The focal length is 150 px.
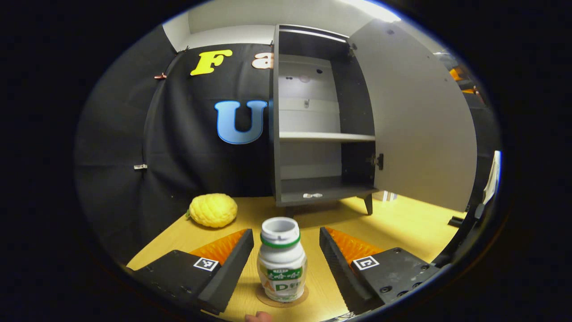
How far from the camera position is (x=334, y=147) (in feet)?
2.271

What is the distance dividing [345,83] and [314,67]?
24.9 centimetres

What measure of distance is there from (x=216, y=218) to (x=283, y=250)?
0.402 meters

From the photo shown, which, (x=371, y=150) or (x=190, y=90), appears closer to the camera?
(x=371, y=150)

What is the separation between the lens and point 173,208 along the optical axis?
70.9 centimetres

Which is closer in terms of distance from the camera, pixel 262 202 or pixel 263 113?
pixel 262 202

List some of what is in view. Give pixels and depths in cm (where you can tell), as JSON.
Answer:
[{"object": "round brown coaster", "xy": [282, 303]}, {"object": "white bottle", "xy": [281, 264], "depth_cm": 10.5}, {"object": "dark cabinet", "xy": [313, 133], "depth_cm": 38.7}]

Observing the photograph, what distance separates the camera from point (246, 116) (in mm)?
805

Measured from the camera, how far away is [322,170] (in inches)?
27.42

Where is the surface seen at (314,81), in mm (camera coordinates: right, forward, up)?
(170, 678, 522)

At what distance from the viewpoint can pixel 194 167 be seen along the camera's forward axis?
73.3cm

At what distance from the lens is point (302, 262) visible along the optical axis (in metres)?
0.112

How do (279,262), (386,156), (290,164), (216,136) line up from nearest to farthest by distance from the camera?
(279,262) → (386,156) → (290,164) → (216,136)

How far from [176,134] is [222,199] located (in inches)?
24.12

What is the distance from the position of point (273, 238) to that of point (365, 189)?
0.451 meters

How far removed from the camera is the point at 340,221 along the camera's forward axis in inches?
18.03

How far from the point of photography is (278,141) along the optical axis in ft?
1.216

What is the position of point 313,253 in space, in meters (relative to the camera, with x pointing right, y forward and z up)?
(0.076, 0.299, -0.272)
